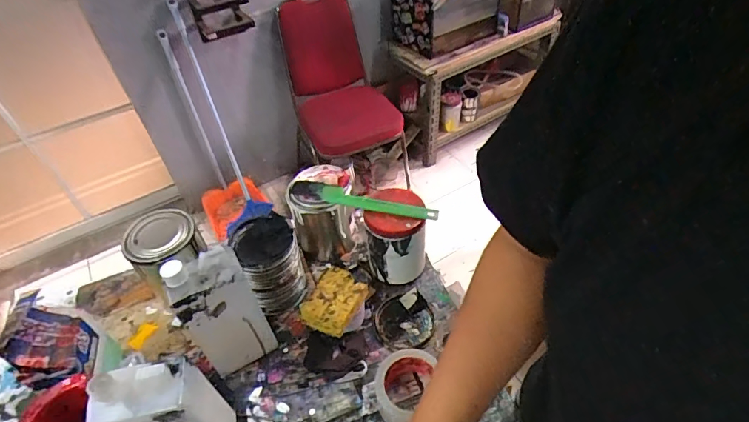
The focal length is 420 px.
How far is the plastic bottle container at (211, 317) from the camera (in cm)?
58.4
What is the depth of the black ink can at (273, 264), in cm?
69.3
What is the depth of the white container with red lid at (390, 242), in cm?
71.7
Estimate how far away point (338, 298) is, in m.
0.62
